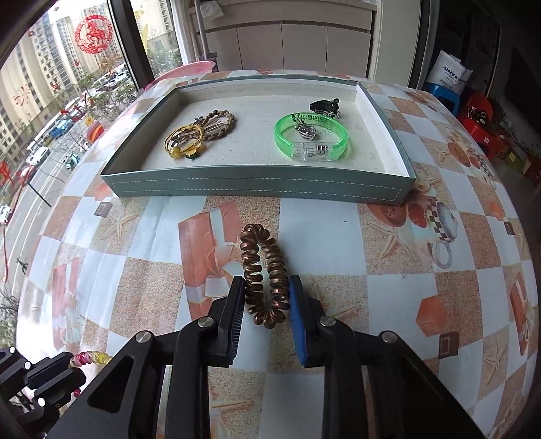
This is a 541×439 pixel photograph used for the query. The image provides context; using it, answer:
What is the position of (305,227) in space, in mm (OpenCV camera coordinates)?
(30, -3, 152)

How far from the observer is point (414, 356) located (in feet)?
0.168

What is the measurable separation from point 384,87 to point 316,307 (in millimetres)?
444

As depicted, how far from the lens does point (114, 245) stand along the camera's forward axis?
0.514 feet

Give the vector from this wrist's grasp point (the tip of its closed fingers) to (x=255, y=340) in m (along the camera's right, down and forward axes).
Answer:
(-0.007, 0.031, -0.015)

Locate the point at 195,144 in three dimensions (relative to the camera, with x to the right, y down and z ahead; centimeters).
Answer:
(-7.2, -9.0, 19.5)

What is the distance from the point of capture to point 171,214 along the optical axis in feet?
0.551

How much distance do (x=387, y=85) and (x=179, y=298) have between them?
0.516 metres

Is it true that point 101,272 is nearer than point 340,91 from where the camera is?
Yes

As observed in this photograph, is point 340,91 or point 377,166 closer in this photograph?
point 377,166

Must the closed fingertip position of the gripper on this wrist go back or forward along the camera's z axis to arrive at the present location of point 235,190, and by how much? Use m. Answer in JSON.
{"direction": "forward", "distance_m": 0.034}

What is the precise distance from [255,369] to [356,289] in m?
0.082

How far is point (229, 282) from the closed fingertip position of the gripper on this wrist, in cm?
2.6

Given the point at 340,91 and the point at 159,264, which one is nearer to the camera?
the point at 159,264

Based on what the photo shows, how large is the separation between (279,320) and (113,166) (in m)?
0.219

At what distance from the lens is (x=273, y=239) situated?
0.449ft

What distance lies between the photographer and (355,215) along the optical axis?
15.4 cm

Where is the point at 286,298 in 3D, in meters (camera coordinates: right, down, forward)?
(0.013, 0.039, 0.115)

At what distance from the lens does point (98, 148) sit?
9.58 inches

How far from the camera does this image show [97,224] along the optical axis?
169 millimetres

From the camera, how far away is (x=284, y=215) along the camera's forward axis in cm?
15.9

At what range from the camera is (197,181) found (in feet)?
0.512

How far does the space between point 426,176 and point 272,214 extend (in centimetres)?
17.7

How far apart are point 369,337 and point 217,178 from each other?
14.1cm

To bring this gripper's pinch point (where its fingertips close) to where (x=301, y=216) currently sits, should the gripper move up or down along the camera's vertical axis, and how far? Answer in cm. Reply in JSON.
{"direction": "up", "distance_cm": 4.7}

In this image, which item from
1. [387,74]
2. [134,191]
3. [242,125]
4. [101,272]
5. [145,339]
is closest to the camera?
[145,339]

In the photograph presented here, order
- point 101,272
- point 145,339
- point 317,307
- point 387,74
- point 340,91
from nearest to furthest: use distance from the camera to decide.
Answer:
point 145,339
point 317,307
point 101,272
point 340,91
point 387,74
